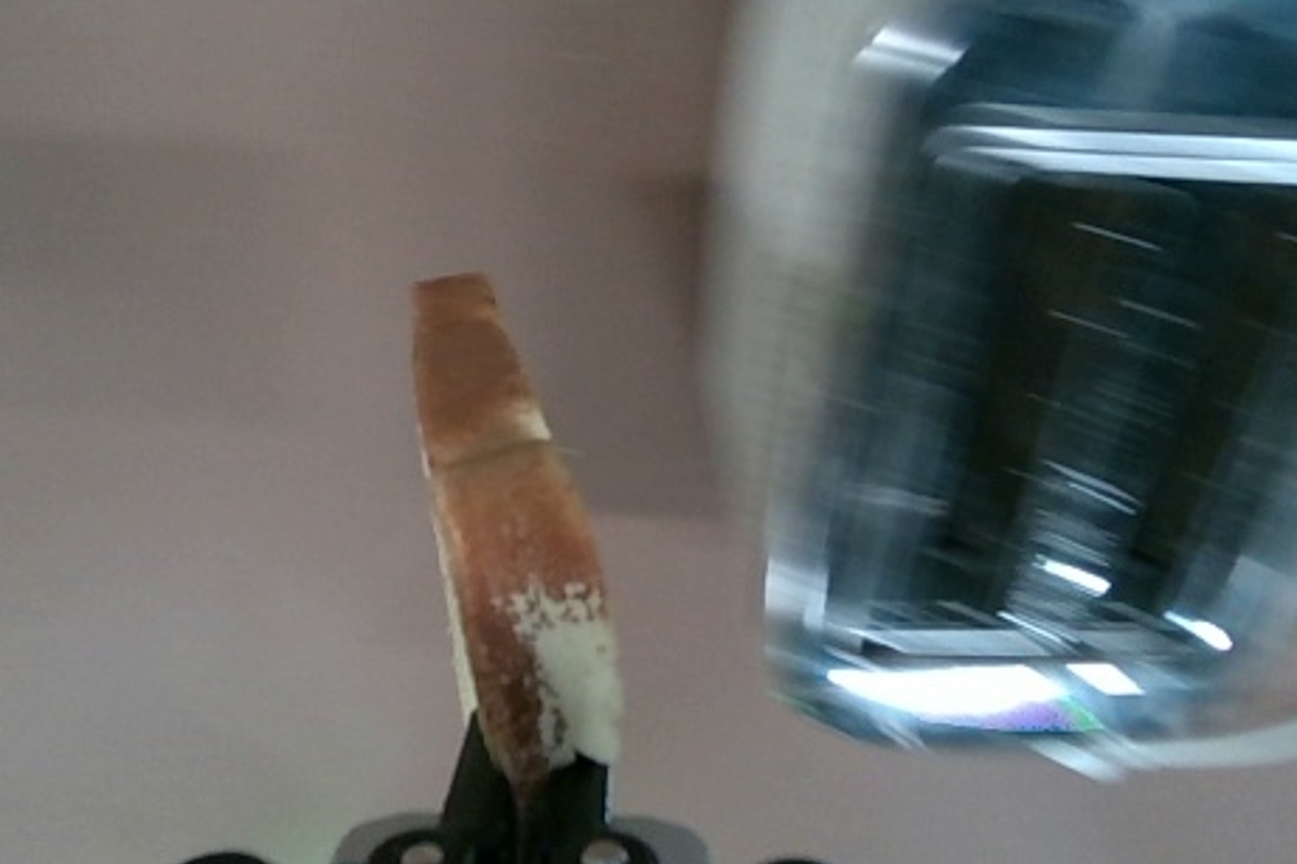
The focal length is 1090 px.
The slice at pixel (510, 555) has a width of 2.1 cm.
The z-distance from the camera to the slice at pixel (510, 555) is 14.0 cm.
